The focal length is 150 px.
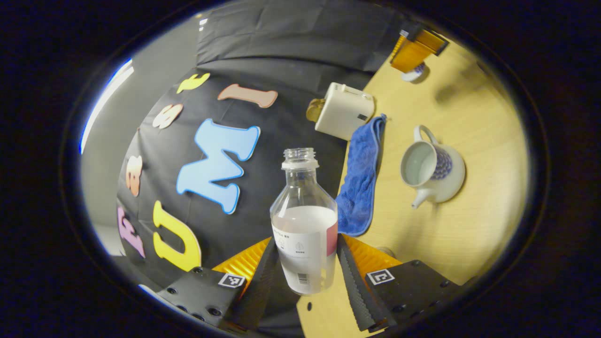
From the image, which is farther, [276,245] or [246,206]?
[246,206]

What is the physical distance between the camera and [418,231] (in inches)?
6.22

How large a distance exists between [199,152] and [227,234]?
0.41 meters

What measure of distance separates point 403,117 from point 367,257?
1.165ft

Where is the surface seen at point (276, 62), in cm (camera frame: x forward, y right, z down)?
(66.2, -14.8, -74.3)

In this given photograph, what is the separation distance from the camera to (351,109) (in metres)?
0.44

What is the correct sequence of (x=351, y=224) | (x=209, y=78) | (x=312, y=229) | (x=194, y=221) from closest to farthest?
1. (x=312, y=229)
2. (x=351, y=224)
3. (x=194, y=221)
4. (x=209, y=78)

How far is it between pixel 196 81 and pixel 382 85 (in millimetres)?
1089

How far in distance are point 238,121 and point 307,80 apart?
47.6 centimetres

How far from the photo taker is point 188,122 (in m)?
0.56

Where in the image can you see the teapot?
[434,171]

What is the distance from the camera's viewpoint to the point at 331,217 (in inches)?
4.23

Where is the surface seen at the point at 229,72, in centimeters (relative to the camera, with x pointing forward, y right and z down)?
(69.3, -47.0, -73.5)

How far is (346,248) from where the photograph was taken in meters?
0.10

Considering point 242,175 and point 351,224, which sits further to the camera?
point 242,175

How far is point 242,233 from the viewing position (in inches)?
19.14

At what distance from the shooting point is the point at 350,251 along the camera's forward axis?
9.5cm

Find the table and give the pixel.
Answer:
[450,244]

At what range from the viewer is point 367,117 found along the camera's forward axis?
1.469 feet
